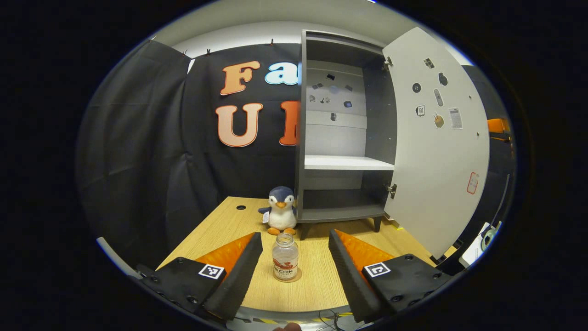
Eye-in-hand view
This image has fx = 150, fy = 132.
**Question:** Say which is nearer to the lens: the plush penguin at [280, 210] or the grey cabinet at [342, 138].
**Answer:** The plush penguin.

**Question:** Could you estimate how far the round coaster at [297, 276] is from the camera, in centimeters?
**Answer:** About 32.5 cm.

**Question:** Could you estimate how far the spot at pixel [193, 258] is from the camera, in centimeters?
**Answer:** About 34.0 cm.

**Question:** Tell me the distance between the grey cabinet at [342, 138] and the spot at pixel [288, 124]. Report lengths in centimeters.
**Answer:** About 35.0 cm.

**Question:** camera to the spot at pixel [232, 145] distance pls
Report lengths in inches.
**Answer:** About 37.1 in.

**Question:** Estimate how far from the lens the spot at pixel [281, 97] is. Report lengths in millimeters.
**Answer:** About 866 mm.

